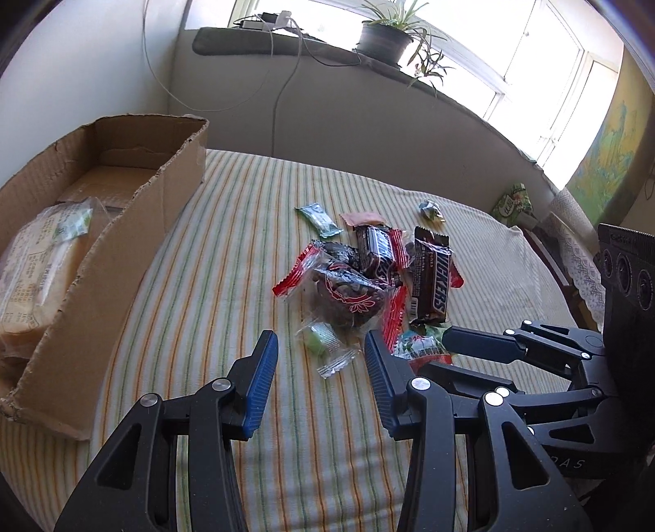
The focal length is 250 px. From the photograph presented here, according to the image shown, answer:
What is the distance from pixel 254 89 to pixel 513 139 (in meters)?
1.90

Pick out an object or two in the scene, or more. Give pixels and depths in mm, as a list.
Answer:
- striped worktop (229, 254): 173 mm
- small green candy (317, 343): 139 mm

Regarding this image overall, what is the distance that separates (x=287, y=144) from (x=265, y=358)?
2.012 feet

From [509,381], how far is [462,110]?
765 millimetres

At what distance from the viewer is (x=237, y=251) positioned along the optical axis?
0.18m

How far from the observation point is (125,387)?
0.09 meters

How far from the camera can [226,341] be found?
130 millimetres

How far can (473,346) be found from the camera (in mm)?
140

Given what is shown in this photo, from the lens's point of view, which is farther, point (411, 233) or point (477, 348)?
point (411, 233)

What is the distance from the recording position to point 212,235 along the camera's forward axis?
17.9 centimetres

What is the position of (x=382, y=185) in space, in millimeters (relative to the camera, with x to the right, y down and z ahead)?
(82, -120, 327)

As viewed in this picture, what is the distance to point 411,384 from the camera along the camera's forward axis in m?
0.07

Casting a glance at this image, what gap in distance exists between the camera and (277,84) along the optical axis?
464mm

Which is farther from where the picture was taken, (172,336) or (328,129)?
(328,129)

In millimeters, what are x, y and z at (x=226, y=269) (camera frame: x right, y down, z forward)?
(-65, -2, 164)

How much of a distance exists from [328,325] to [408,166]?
0.68 metres

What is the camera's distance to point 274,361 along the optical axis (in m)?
0.11

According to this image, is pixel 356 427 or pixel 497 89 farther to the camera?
pixel 497 89
